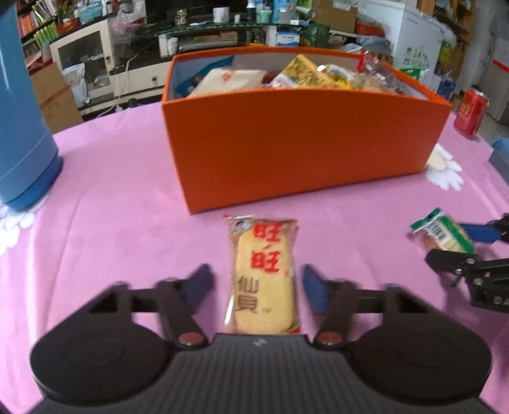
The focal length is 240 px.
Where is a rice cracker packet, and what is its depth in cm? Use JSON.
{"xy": [263, 277], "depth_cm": 13.8}
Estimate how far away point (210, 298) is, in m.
0.15
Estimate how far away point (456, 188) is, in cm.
24.8
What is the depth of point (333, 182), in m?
0.22
